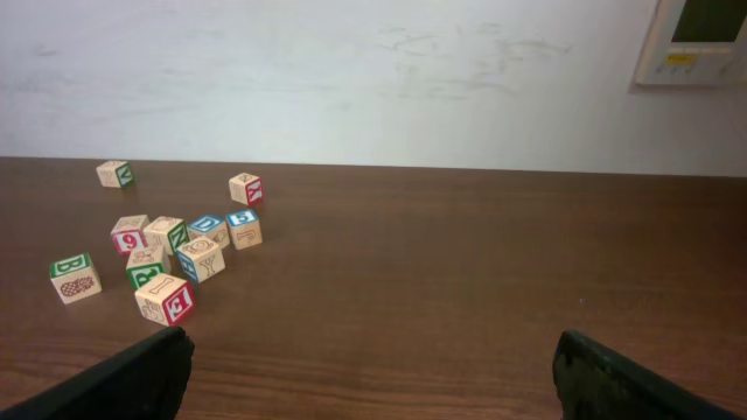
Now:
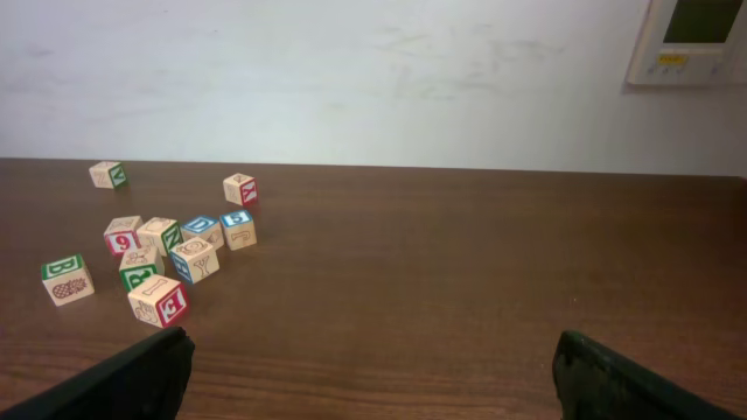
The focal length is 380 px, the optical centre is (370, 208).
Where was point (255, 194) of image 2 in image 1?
[260, 193]
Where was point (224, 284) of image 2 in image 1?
[230, 283]
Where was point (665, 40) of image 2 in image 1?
[674, 39]
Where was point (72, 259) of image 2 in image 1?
[80, 258]
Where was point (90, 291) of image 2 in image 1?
[97, 289]
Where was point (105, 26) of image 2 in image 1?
[113, 26]
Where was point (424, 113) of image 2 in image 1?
[429, 113]
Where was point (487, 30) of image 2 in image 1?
[493, 30]
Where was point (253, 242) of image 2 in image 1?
[259, 241]
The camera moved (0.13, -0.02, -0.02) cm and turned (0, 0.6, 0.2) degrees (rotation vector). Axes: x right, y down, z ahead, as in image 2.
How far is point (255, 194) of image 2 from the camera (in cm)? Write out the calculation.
In image 1: (260, 193)
Lens distortion: small
With the camera's turn undone = (260, 193) rotated by (0, -0.6, -0.2) degrees = (256, 193)
Parallax in x = 256 - 255 = 1 px, too small to triangulate
Depth by eye ≈ 53.1 cm
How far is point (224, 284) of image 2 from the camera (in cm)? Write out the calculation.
In image 1: (230, 283)
Lens distortion: small
With the camera's turn undone = (230, 283) rotated by (0, -0.6, -0.2) degrees = (226, 284)
Parallax in x = 226 - 224 = 2 px, too small to triangulate
Depth by eye ≈ 37.8 cm
